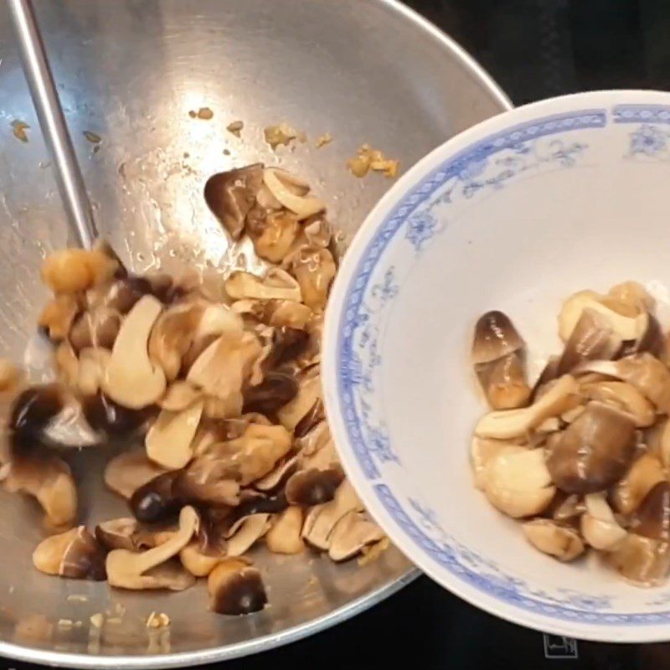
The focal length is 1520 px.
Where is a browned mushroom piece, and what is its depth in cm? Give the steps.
Location: (500, 361)
Edge pixels: (489, 311), (510, 409)
Apparent size = sqrt((510 - 489)**2 + (409 - 311)**2) = 100 px
Actual size ~ 3.5 cm
Distance from the camera = focal length * actual size / apparent size = 1520 * 3.5 / 100 = 53.2 cm
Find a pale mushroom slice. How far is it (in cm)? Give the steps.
Location: (135, 359)
Edge pixels: (129, 407), (143, 296)
Apparent size = sqrt((143 - 129)**2 + (407 - 296)**2) = 112 px
Actual size ~ 4.3 cm
Distance from the camera = focal length * actual size / apparent size = 1520 * 4.3 / 112 = 58.4 cm
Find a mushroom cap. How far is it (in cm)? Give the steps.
Location: (592, 450)
Edge pixels: (559, 487), (626, 414)
Apparent size = sqrt((626 - 559)**2 + (487 - 414)**2) = 99 px
Actual size ~ 3.3 cm
Distance from the camera = focal length * actual size / apparent size = 1520 * 3.3 / 99 = 50.7 cm
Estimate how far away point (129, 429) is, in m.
0.601
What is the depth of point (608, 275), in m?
0.563
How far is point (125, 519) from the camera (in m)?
0.587
